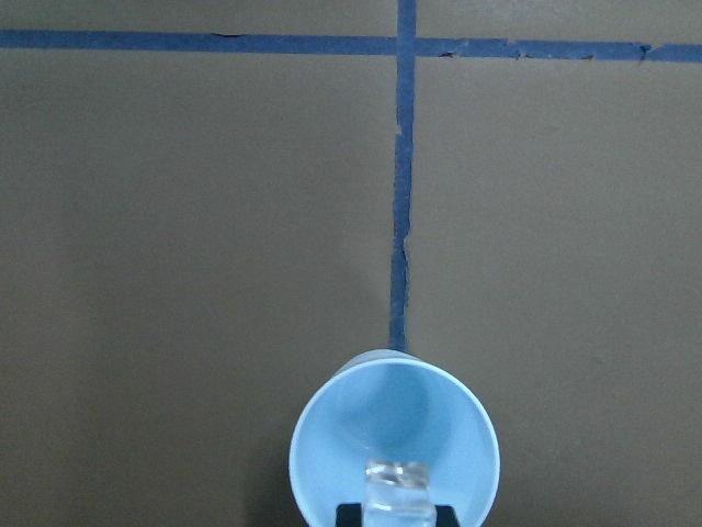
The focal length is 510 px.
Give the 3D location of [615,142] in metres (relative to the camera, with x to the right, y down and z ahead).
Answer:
(0.139, -0.063, 0.268)

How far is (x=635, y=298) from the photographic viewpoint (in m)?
0.268

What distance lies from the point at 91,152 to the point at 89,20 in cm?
7.0

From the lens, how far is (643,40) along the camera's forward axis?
268 millimetres

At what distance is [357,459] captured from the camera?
0.250 m

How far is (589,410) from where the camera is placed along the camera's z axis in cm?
26.8

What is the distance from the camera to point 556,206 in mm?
268

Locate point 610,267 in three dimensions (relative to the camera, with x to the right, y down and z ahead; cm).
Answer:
(13.6, 0.3, 26.8)

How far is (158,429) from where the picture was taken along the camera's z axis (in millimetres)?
268

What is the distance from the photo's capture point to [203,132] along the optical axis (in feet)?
0.882

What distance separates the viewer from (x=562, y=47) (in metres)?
0.268

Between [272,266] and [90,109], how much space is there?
128 millimetres

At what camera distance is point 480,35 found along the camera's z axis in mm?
268

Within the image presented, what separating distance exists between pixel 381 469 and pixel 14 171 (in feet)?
0.802

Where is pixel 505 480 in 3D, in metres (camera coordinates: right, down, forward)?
(0.081, 0.115, 0.268)

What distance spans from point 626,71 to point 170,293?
0.881ft

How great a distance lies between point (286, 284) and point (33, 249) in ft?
0.446

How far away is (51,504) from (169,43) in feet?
0.830
